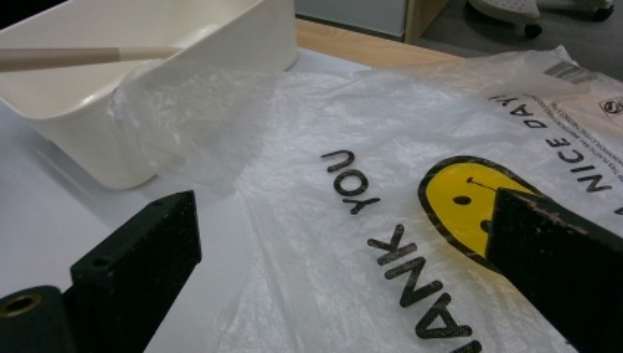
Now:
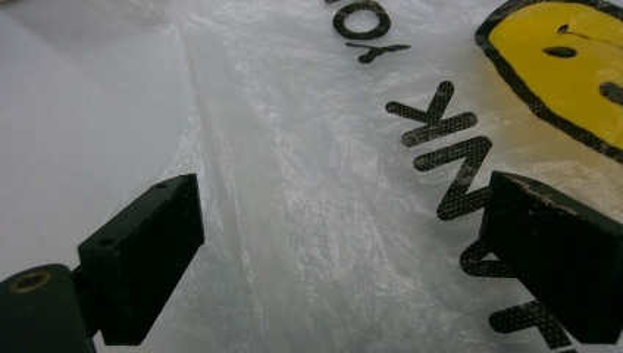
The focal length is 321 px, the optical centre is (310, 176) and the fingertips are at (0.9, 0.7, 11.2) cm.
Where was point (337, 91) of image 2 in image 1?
[339, 233]
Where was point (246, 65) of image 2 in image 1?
[285, 217]
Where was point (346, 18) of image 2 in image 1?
[341, 181]
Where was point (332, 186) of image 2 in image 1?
[342, 290]
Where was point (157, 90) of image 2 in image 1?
[234, 237]
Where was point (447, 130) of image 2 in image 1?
[401, 254]
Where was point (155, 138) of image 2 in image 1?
[236, 268]
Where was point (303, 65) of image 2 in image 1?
[318, 216]
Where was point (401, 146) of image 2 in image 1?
[377, 265]
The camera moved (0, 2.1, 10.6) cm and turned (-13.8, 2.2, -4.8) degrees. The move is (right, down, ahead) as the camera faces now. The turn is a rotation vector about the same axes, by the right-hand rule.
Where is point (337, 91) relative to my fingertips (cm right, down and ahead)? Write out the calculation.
In image 1: (339, 233)
Lens distortion: small
Without the rotation = (339, 233) rotated by (13.8, -2.2, 4.8) degrees = (325, 157)
Shift in y = 157 − 91 = 66 px
Pixels from centre = 157 − 176 = -19 px
Depth = (focal length × move down − pixels from centre × move ahead) ÷ shift = (321 × 2.1 − (-19) × 10.6) ÷ 66 = (674.1 − (-201.4)) ÷ 66 = 875.5 ÷ 66 = 13.3 cm
Right of the camera = (x − centre x) × depth ÷ focal length = (337 − 310) × 13.3 ÷ 321 = 1.1 cm
Down from the camera = (y − centre y) × depth ÷ focal length = (91 − 176) × 13.3 ÷ 321 = -3.5 cm
Offset = (right, down, depth) − fingertips = (1.1, -3.5, 13.3) − (0.9, 0.7, 11.2) = (0.2, -4.2, 2.1) cm
Between the fingers? no
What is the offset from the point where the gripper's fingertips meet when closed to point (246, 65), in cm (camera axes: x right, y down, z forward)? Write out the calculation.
In image 1: (285, 217)
Lens distortion: small
Without the rotation = (285, 217) rotated by (13.8, -2.2, 4.8) degrees = (272, 137)
Shift in y = 137 − 65 = 72 px
Pixels from centre = 137 − 176 = -39 px
Depth = (focal length × move down − pixels from centre × move ahead) ÷ shift = (321 × 2.1 − (-39) × 10.6) ÷ 72 = (674.1 − (-413.4)) ÷ 72 = 1087.5 ÷ 72 = 15.1 cm
Right of the camera = (x − centre x) × depth ÷ focal length = (246 − 310) × 15.1 ÷ 321 = -3.0 cm
Down from the camera = (y − centre y) × depth ÷ focal length = (65 − 176) × 15.1 ÷ 321 = -5.2 cm
Offset = (right, down, depth) − fingertips = (-3.0, -5.2, 15.1) − (0.9, 0.7, 11.2) = (-3.9, -5.9, 3.9) cm
Between the fingers? no
